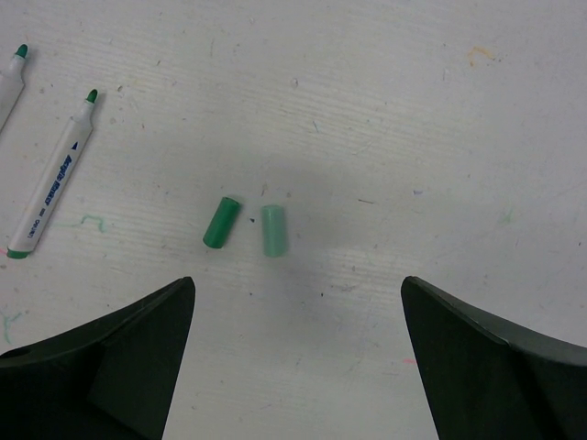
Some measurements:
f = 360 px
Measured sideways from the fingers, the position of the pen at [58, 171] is 0.14 m left.
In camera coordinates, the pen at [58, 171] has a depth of 0.20 m.
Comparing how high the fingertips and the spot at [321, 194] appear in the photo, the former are lower.
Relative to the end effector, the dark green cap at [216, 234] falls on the left.
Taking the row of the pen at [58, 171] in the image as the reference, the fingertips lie below it.
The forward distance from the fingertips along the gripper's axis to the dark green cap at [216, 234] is 0.05 m.
